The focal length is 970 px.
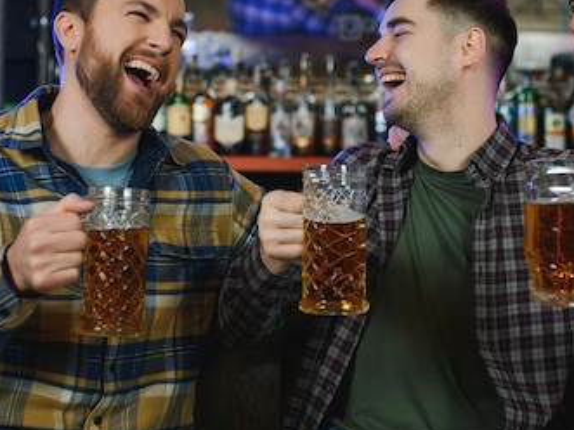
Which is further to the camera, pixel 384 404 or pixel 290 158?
pixel 290 158

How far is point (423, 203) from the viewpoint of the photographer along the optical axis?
202 cm

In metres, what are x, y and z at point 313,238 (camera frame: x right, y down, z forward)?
(0.04, 0.04, 1.57)

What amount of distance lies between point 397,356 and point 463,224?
12.1 inches

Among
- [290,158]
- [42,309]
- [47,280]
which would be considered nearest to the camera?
[47,280]

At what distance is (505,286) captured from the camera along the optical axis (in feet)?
5.98

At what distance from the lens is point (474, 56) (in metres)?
2.26

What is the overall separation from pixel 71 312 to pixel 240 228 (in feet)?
1.26

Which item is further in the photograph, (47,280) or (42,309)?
(42,309)

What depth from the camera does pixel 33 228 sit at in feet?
4.95

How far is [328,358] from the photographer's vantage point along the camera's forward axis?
1.89 m

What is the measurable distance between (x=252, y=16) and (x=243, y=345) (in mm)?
2956

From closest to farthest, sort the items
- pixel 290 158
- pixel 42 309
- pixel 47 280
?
pixel 47 280 < pixel 42 309 < pixel 290 158

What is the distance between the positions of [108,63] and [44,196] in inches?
12.7

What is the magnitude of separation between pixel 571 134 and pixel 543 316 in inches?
108

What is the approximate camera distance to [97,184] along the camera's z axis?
1.98 m

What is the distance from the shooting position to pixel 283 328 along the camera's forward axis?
2.06 meters

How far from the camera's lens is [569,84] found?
4.53 m

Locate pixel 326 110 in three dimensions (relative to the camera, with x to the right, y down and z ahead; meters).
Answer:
(0.19, -0.49, 4.51)

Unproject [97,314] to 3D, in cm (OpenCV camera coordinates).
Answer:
(-30, 16, 156)

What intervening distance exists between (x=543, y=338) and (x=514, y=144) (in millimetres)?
455

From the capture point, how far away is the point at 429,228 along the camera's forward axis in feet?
6.50
